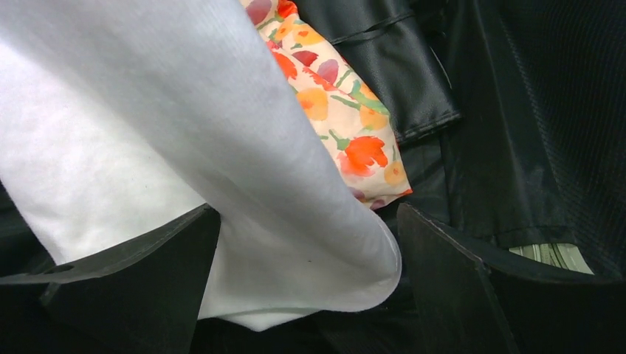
How far does the arm still need to advance before the fingertips are even with the floral cloth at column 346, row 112 (cm)? A rough figure will do. Answer: ~11 centimetres
The floral cloth: left or right of the hand? Answer: Right
